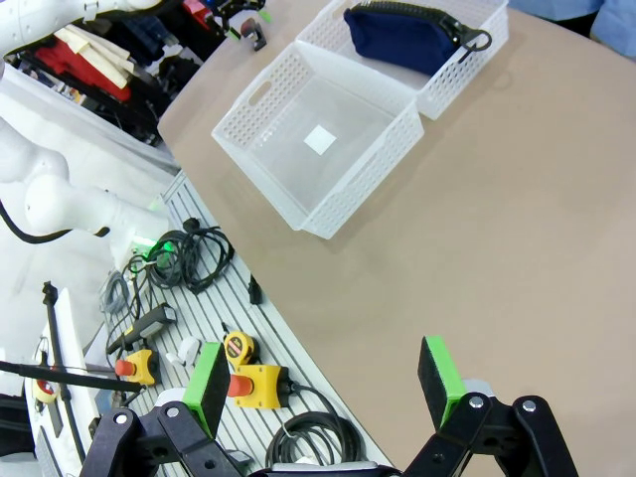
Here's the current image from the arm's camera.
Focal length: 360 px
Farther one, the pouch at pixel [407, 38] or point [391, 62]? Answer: Point [391, 62]
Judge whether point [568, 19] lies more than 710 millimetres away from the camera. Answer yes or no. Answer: No
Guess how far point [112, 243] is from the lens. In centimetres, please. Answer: 81.7 centimetres
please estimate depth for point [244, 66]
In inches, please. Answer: 29.1 inches
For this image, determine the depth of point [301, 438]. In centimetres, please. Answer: 53.2 centimetres
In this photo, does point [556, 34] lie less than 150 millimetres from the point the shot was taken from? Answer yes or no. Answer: No
